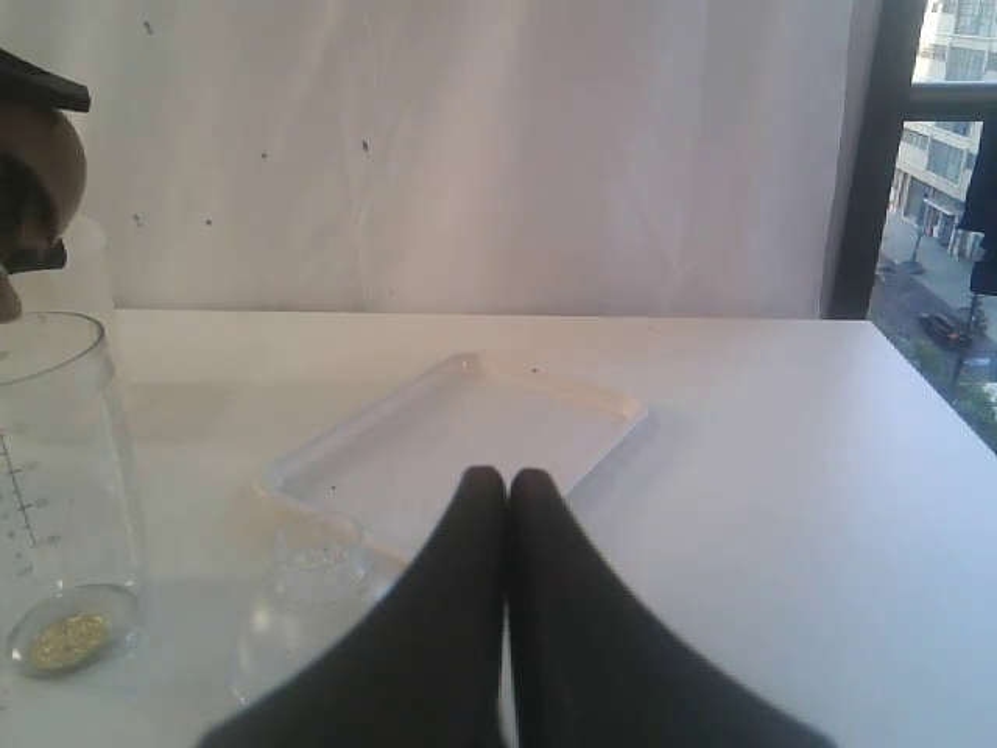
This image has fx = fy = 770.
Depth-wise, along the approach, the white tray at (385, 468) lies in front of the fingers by 35cm.
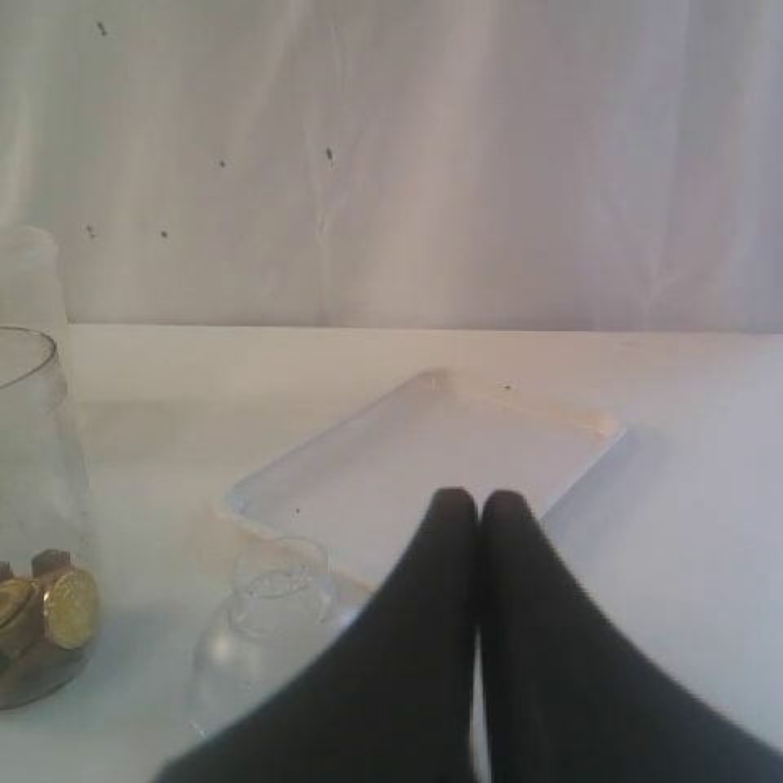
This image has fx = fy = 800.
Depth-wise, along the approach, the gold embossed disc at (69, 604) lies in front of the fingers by 20cm.
